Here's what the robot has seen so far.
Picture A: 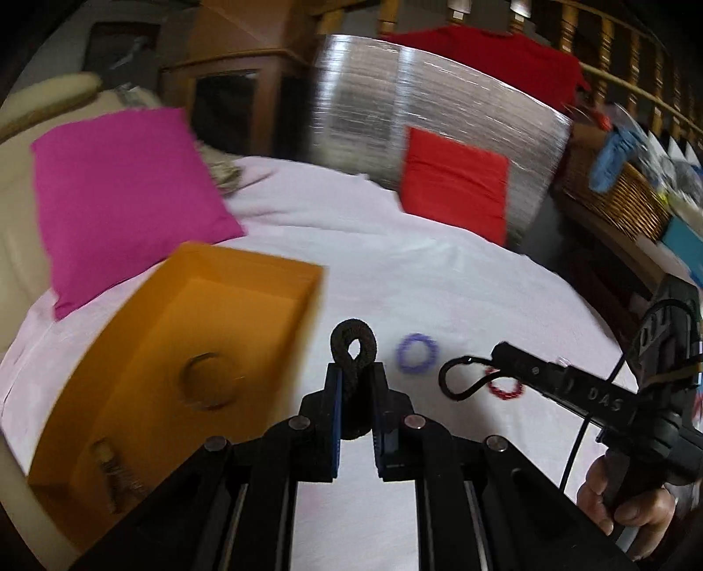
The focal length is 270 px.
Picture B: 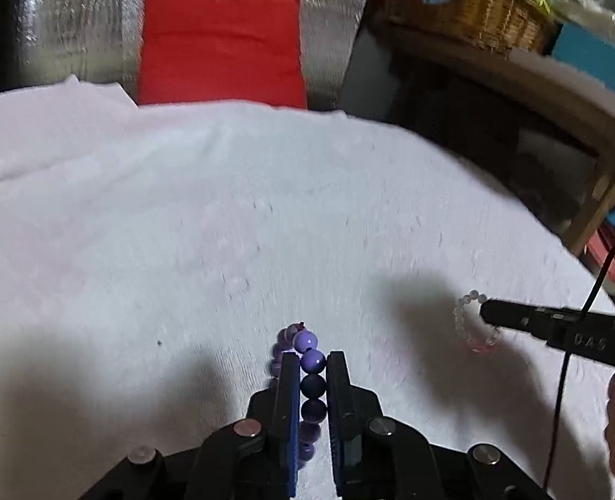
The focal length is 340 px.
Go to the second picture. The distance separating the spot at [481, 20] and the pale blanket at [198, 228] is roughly 0.729 m.
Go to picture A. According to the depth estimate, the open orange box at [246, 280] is 0.334 m from the camera.
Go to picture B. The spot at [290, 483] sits 0.064 m from the camera.
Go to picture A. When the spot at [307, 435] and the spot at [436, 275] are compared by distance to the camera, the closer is the spot at [307, 435].
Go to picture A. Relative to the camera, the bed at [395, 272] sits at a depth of 0.457 m.
